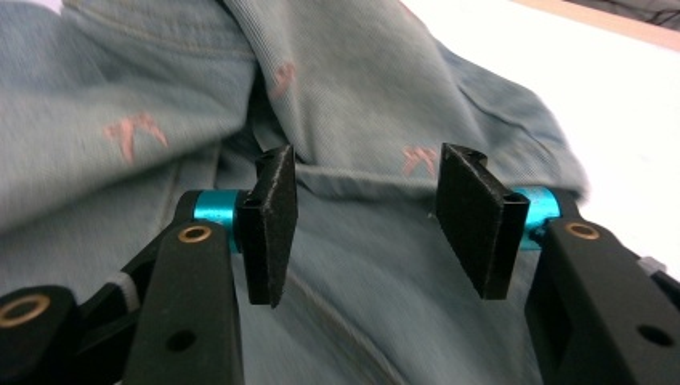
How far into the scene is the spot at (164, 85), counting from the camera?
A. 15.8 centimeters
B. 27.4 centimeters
A

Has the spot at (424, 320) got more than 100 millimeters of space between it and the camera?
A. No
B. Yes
B

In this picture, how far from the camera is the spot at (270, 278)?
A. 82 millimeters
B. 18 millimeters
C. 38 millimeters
A

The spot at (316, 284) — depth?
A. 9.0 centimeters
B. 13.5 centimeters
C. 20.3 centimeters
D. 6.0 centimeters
B

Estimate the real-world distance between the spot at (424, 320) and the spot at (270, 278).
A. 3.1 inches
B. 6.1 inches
A

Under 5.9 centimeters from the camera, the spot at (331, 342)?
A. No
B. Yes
A

